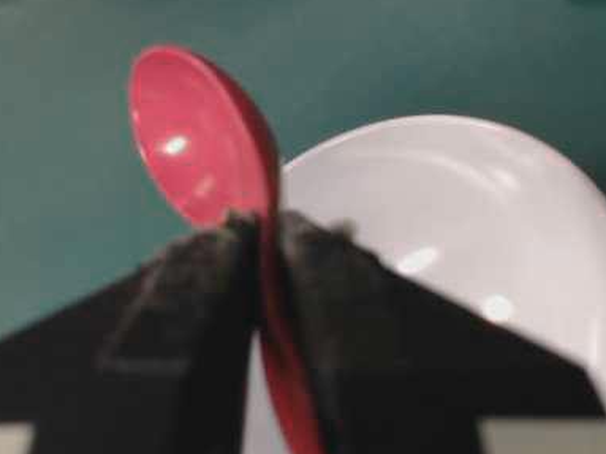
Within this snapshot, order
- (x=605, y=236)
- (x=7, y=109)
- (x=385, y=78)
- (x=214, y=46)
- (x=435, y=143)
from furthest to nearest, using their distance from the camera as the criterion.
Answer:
1. (x=7, y=109)
2. (x=214, y=46)
3. (x=385, y=78)
4. (x=435, y=143)
5. (x=605, y=236)

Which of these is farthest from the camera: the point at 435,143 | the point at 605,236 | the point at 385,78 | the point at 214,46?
the point at 214,46

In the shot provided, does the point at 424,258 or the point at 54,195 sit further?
the point at 54,195

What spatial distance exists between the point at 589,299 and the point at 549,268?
0.95 inches

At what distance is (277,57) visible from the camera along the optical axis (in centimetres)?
46.6

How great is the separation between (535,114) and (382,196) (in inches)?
2.84

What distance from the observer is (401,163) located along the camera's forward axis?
1.138ft

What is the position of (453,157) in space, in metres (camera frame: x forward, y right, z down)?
(0.335, 0.049, -0.023)

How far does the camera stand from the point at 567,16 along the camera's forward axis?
0.40 meters

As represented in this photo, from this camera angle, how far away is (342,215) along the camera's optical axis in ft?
1.19

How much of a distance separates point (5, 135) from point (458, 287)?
0.30 m

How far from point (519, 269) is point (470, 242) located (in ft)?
0.07

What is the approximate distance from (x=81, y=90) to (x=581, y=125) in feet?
0.88

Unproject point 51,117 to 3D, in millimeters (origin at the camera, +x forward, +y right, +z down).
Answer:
(532, -131, -57)

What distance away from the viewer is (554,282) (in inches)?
12.61

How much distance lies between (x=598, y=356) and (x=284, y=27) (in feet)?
0.79

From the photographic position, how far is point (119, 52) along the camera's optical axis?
1.731 ft

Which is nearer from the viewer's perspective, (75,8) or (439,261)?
(439,261)

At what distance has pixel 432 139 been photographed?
334 millimetres

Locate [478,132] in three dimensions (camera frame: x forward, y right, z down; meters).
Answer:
(0.319, 0.054, -0.029)

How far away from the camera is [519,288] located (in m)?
0.33

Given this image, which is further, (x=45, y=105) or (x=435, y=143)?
(x=45, y=105)

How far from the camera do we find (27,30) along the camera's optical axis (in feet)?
1.90
